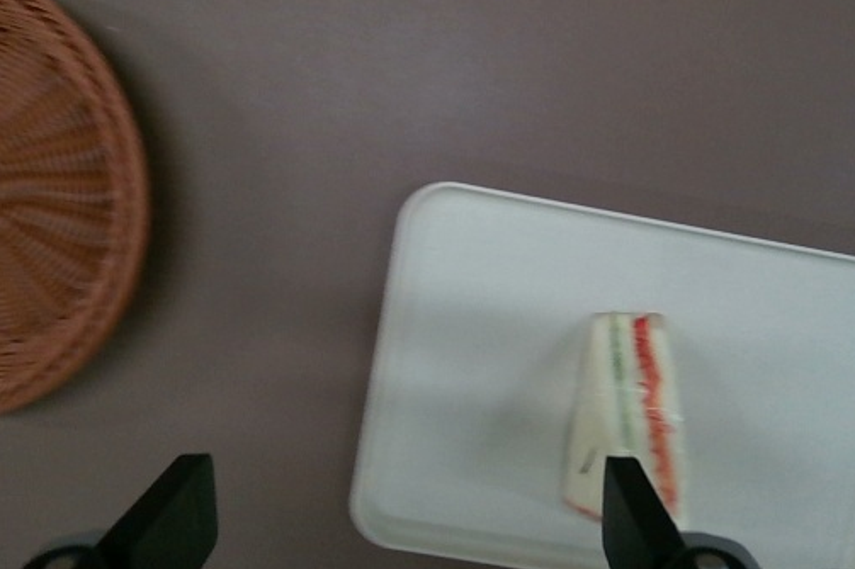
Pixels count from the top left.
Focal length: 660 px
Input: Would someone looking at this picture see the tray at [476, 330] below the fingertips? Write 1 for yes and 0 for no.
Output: 0.
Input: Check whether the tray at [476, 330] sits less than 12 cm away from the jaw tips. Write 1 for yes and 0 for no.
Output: 0
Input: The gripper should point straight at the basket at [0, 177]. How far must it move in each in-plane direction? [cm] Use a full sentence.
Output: The lateral and vertical move bringing the gripper in line with the basket at [0, 177] is 29.2 cm to the left and 5.7 cm up.
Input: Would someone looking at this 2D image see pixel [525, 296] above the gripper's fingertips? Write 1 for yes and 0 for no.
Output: 1.
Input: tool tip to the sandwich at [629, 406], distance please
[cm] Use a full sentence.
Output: The sandwich at [629, 406] is located 30.1 cm from the end effector's fingertips.
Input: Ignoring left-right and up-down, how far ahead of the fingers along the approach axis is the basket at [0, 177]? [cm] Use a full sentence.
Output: Measured along the approach axis, the fingertips are short of the basket at [0, 177] by 28.4 cm.
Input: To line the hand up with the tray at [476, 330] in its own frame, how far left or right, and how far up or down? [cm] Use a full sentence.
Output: Move the gripper 2.3 cm to the right and 5.1 cm down.
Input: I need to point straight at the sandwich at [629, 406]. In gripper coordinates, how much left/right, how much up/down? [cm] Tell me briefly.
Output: It's 12.3 cm to the right and 9.3 cm down.
